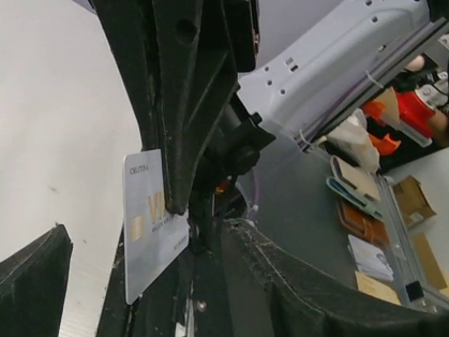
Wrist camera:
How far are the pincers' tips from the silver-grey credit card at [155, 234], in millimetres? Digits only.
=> 27
